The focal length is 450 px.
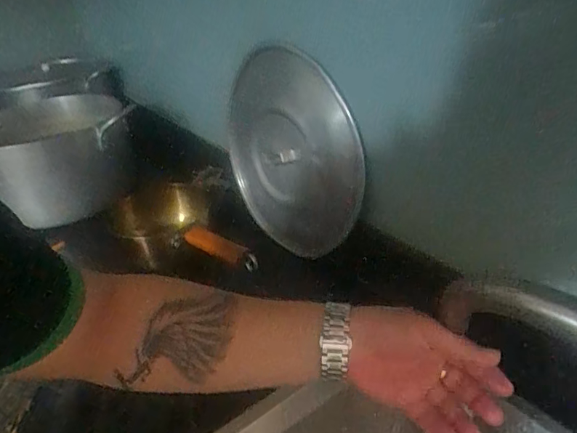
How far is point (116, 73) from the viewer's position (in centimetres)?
116.1

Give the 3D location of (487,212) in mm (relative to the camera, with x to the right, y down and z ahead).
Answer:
(323, -7, 733)

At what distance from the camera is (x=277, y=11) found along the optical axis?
0.591m

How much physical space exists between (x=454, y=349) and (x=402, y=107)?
12.75 inches

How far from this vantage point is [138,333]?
0.354 metres

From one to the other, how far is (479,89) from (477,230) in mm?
357

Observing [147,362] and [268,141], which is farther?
[268,141]

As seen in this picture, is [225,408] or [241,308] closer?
[241,308]

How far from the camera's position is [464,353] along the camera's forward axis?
0.344m

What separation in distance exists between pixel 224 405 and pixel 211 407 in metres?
0.016

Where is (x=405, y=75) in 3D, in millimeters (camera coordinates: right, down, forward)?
(123, -148, 476)

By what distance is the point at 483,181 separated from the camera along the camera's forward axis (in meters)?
0.688

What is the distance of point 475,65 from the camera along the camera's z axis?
426 mm

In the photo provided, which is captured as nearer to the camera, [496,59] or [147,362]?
[147,362]

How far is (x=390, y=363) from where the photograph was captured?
0.354m

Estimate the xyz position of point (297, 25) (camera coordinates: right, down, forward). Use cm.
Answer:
(1.1, -23.6, 55.8)

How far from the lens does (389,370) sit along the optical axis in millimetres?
357

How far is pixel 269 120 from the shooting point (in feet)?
2.386

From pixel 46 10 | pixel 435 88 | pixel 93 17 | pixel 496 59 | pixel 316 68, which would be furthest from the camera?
pixel 46 10

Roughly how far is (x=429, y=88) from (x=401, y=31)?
5.92 inches

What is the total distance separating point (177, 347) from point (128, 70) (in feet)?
3.138

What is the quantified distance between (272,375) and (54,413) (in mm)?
330

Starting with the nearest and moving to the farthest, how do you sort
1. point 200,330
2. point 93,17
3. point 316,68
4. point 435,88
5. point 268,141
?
point 200,330 < point 435,88 < point 316,68 < point 268,141 < point 93,17
